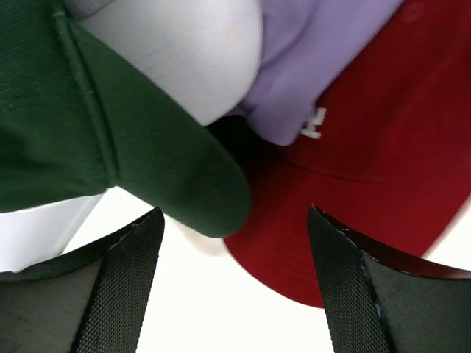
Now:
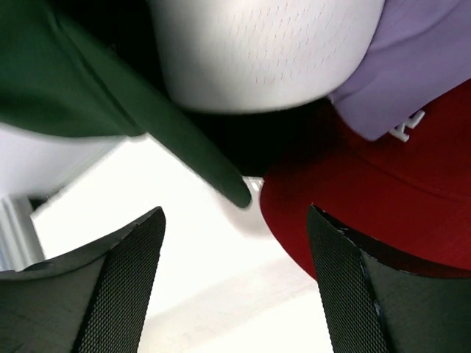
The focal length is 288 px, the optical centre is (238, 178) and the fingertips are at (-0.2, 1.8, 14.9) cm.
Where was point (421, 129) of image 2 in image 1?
[327, 124]
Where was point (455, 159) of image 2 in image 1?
[367, 144]
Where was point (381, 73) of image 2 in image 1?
[274, 83]
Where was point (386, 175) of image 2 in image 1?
[314, 174]
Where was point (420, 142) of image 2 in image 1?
[331, 136]
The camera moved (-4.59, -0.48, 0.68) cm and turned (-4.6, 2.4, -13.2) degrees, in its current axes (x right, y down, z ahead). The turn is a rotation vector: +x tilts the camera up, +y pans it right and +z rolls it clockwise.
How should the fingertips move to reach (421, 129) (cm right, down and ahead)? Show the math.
In image 1: (327, 124)
Lens distortion: small
Without the rotation = (327, 124) rotated by (4.6, -2.4, 13.2) degrees = (328, 121)
Shift in x = 328 - 421 = -93 px
Pixels from centre = 328 - 238 = 90 px
Depth = (focal length * move right - pixels from centre * move ahead) / shift = (288 * (-4.59) - 90 * 0.68) / (-93) = (-1321.92 - 61.2) / (-93) = -1383.12 / (-93) = 14.9 cm
Right of the camera = (x - centre x) * depth / focal length = (421 - 238) * 14.9 / 288 = 9.5 cm
Down from the camera = (y - centre y) * depth / focal length = (129 - 178) * 14.9 / 288 = -2.5 cm
Offset = (right, down, depth) - fingertips = (9.5, -2.5, 14.9) - (-0.2, 1.8, 14.9) = (9.7, -4.3, 0.0) cm
Is that point where the fingertips would close? no
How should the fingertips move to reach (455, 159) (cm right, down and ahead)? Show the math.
In image 1: (367, 144)
Lens distortion: small
Without the rotation = (367, 144) rotated by (4.6, -2.4, 13.2) degrees = (361, 150)
Shift in x = 361 - 455 = -94 px
Pixels from centre = 361 - 238 = 123 px
Depth = (focal length * move right - pixels from centre * move ahead) / shift = (288 * (-4.59) - 123 * 0.68) / (-94) = (-1321.92 - 83.64) / (-94) = -1405.56 / (-94) = 15.0 cm
Right of the camera ≈ 11.5 cm
Down from the camera ≈ -1.0 cm
Offset = (right, down, depth) - fingertips = (11.5, -1.0, 15.0) - (-0.2, 1.8, 14.9) = (11.7, -2.8, 0.1) cm
Is that point where the fingertips would close? no
